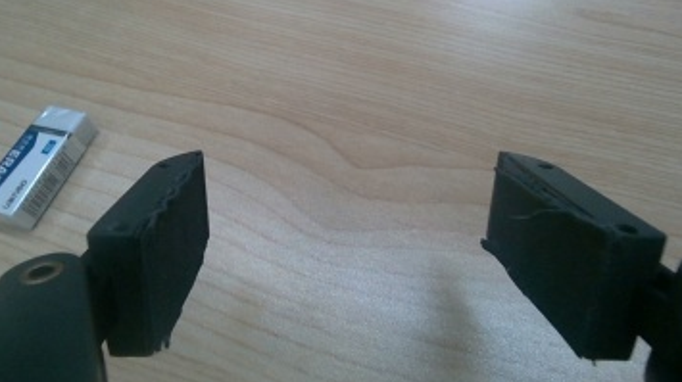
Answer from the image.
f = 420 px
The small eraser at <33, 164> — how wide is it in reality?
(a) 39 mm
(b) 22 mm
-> b
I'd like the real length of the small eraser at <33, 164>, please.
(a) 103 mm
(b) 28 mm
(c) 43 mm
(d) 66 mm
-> c
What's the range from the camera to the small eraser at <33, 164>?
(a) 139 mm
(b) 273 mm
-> a
